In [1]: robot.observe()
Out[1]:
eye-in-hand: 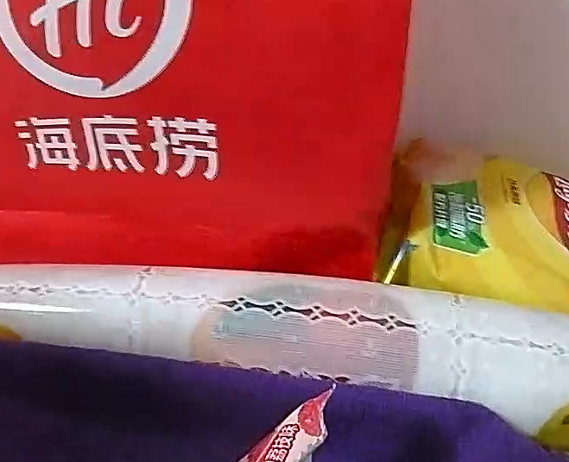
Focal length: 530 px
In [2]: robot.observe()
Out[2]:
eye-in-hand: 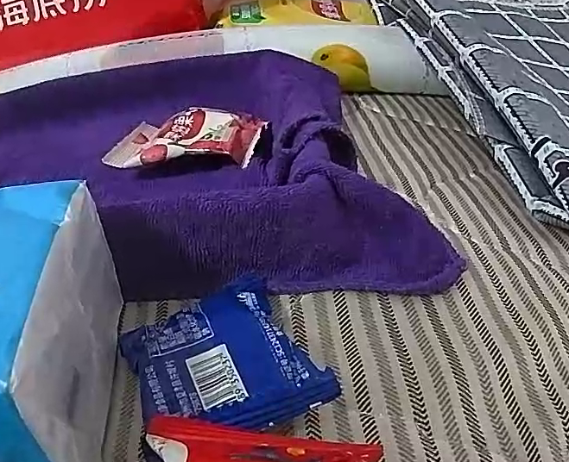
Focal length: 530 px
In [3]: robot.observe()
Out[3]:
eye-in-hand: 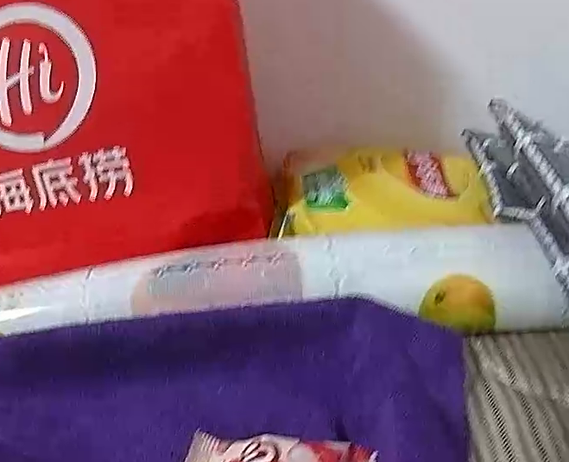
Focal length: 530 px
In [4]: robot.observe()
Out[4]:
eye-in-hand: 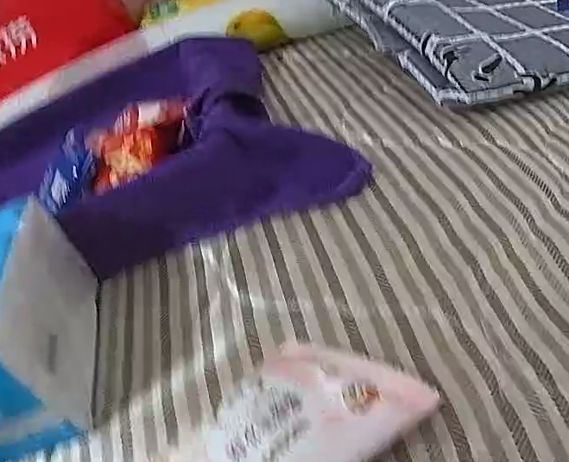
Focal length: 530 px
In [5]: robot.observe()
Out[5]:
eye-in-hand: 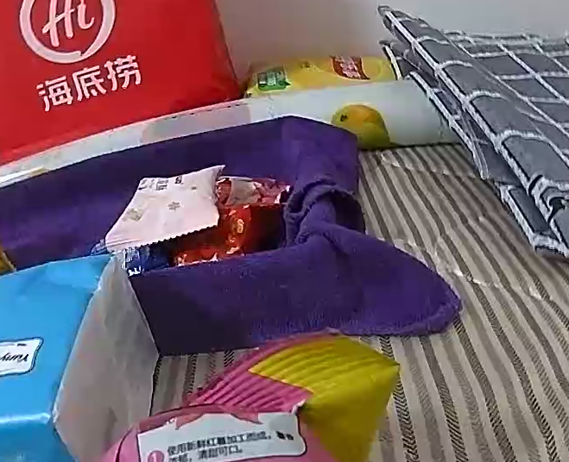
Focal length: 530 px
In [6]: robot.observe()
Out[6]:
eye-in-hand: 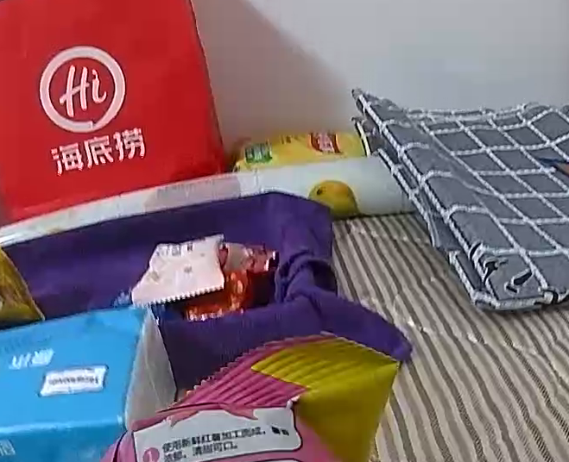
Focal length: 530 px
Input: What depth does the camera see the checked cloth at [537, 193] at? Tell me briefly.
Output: 41.2 centimeters, roughly.
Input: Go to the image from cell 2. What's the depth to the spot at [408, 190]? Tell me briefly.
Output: About 25.9 centimeters.
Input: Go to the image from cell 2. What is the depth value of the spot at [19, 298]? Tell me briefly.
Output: Maybe 10.3 centimeters.
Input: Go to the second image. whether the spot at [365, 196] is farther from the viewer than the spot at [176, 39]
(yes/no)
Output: no
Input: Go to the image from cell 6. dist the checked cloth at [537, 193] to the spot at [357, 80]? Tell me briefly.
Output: 26.0 centimeters or so.
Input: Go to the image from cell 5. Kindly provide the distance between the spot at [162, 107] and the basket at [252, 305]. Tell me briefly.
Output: About 28.1 centimeters, straight-line.
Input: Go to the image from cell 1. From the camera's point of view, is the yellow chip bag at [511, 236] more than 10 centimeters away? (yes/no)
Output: yes
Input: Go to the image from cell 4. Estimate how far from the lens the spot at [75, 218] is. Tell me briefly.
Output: Somewhere near 20.9 centimeters.
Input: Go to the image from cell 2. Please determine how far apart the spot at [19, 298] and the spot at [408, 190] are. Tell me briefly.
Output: Around 19.8 centimeters, point to point.
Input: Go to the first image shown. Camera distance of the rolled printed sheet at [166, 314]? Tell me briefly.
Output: It's roughly 19.4 centimeters from the lens.
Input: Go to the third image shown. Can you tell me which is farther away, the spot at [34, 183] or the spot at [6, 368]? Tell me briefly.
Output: The spot at [34, 183] is farther.
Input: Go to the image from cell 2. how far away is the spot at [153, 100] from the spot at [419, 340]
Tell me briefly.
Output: Close to 24.5 centimeters.
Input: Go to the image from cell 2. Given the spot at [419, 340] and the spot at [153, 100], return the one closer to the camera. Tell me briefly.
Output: Pretty sure it's the spot at [419, 340].
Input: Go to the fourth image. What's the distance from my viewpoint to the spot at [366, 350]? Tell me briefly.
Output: It's about 15.8 centimeters away.
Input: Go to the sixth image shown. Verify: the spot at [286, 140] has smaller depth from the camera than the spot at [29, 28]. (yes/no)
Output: no
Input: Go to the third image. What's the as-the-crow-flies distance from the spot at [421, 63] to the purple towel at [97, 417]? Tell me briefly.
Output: About 31.3 centimeters apart.
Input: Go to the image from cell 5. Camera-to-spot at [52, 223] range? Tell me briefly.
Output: The camera is 37.3 centimeters from the spot at [52, 223].
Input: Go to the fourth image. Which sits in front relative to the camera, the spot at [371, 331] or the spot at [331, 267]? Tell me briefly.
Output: Closer: the spot at [371, 331]
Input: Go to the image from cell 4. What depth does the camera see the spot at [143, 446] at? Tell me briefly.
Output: Close to 15.0 centimeters.
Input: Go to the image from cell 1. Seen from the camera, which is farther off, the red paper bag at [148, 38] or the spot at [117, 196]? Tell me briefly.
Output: It's the spot at [117, 196].
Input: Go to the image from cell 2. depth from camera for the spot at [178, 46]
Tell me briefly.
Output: 35.1 centimeters, roughly.
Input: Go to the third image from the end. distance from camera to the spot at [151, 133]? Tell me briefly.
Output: Its depth is about 25.4 centimeters.
